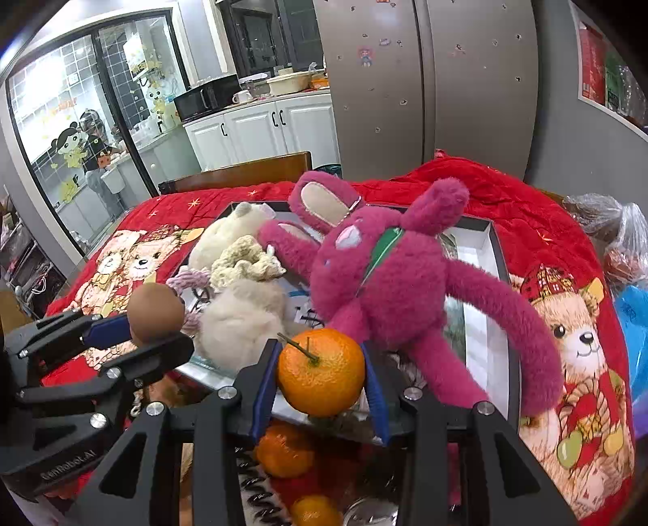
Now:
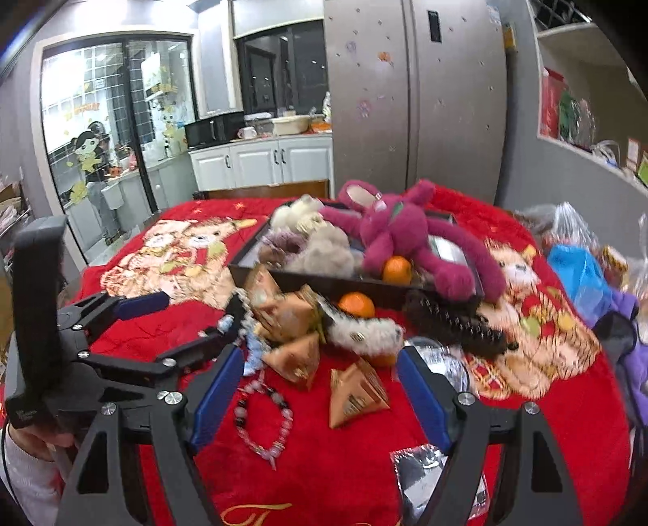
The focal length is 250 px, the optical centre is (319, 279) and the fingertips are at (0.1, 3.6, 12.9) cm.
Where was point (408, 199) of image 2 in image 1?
[410, 221]
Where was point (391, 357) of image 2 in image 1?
out of view
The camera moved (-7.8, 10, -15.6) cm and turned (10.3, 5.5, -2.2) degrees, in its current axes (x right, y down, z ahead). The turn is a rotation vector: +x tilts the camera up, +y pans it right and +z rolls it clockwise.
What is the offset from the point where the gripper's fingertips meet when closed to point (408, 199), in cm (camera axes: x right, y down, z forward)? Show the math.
In image 1: (410, 221)
Lens distortion: too large to triangulate
Depth ≈ 30.9 cm
Right of the camera ≈ 12.0 cm
Down from the camera ≈ -10.9 cm
From the fingertips = (right, down, depth) - fingertips = (12.0, -10.9, 30.9) - (0.1, 3.6, 12.9) = (11.9, -14.5, 18.0) cm
Between the fingers? no
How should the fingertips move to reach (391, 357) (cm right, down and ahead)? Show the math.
In image 1: out of view, so can't triangulate
Depth ≈ 20.6 cm
Right of the camera ≈ 6.3 cm
Down from the camera ≈ 6.9 cm
From the fingertips = (right, down, depth) - fingertips = (6.3, 6.9, 20.6) - (0.1, 3.6, 12.9) = (6.2, 3.3, 7.7) cm
Between the fingers? no
